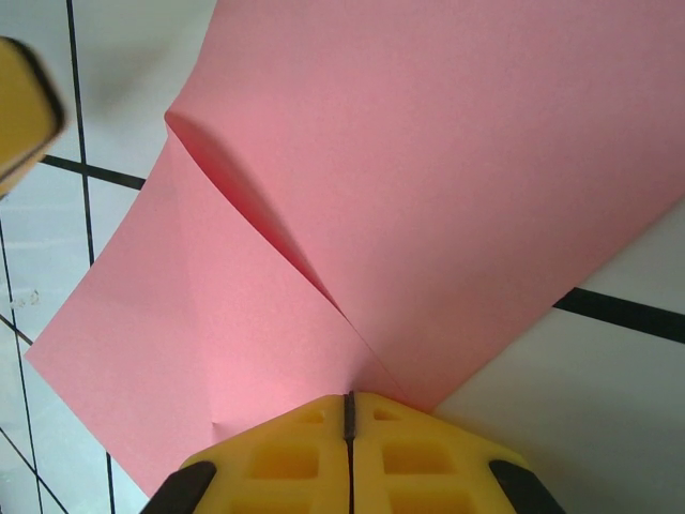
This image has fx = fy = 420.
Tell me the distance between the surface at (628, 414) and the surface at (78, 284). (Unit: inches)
7.1 inches
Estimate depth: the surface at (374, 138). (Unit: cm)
8.0 centimeters
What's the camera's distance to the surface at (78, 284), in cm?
16.6 centimeters
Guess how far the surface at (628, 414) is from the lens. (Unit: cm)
6.3 centimeters
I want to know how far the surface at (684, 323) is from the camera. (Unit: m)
0.057 meters
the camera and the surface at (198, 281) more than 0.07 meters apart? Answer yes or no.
Yes
